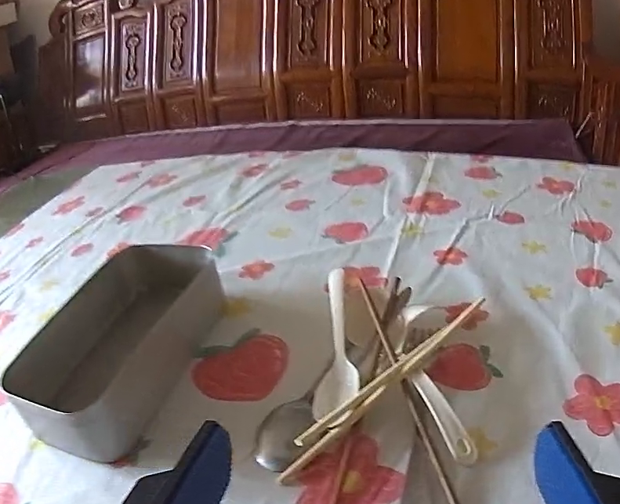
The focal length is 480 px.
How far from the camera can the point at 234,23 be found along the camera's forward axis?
56.91 inches

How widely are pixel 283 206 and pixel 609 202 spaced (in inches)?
16.60

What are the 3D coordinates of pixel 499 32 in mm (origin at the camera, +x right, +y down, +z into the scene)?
(493, -619, 1158)

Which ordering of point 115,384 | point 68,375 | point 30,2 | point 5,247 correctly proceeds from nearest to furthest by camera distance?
point 115,384
point 68,375
point 5,247
point 30,2

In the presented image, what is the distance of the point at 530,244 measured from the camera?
468 millimetres

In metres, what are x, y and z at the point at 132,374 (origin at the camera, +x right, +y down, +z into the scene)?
(-0.126, 0.081, 0.314)

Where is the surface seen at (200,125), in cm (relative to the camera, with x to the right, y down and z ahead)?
(-38.4, -43.8, 159.9)

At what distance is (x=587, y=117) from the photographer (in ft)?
3.348

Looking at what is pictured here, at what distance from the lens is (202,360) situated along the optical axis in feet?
1.273

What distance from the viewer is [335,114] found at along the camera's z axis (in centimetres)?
141.6

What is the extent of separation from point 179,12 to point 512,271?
1534 millimetres

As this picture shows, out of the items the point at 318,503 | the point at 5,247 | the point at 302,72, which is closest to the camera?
the point at 318,503

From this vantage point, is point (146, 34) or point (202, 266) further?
point (146, 34)

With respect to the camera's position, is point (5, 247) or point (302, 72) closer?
point (5, 247)

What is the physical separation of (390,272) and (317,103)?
107.7 centimetres

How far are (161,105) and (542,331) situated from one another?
5.196 ft

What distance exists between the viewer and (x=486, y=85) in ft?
3.993

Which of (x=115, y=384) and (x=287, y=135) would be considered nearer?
(x=115, y=384)

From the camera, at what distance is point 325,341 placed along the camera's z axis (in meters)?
0.385

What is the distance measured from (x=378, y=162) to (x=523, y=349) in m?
0.437

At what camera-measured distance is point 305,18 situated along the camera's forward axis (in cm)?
135.7

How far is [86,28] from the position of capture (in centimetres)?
167.0

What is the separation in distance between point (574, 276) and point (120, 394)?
40.3cm
